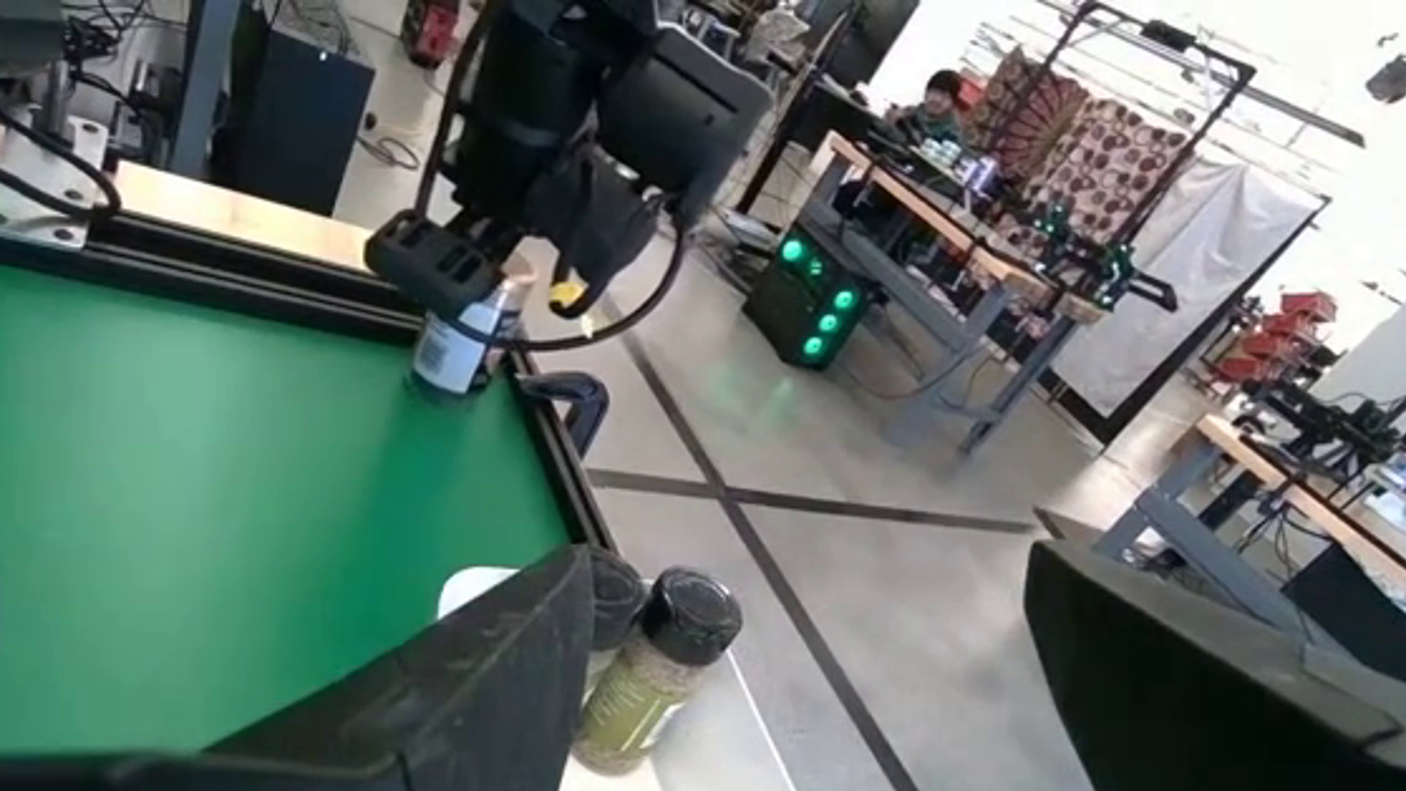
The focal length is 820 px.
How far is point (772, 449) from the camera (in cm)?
289.8
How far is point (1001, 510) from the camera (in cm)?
351.9
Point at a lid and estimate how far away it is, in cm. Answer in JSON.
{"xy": [694, 615], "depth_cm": 36.5}
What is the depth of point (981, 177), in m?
3.368
